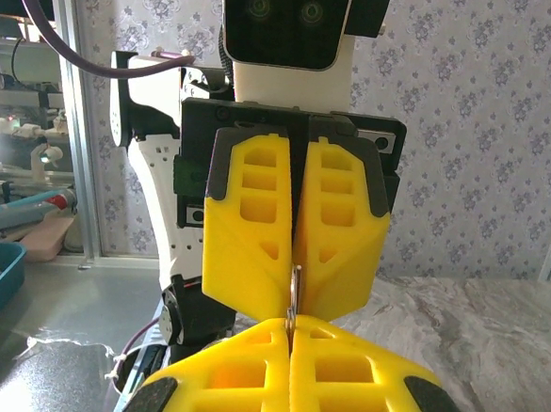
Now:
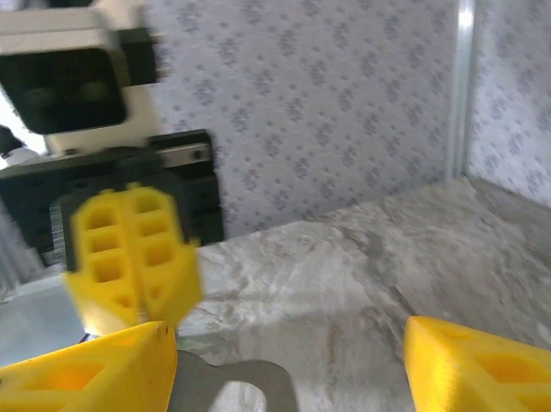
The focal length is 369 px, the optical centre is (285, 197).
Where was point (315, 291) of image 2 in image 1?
hidden
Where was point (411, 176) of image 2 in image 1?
[499, 264]
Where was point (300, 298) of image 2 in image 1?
hidden
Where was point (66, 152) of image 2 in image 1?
moved
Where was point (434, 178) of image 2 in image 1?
[525, 273]
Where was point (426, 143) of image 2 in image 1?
[525, 234]
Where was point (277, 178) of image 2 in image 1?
hidden
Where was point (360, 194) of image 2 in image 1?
[439, 267]
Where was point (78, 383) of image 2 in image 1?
on the gripper
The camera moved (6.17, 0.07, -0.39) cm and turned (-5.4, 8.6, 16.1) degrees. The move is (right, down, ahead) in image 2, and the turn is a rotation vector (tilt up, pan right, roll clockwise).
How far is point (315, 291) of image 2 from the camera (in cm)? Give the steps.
Same point in image 1: hidden, so can't triangulate
Depth ≈ 58.3 cm
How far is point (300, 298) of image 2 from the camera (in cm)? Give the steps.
Same point in image 1: hidden, so can't triangulate
Depth ≈ 57.1 cm
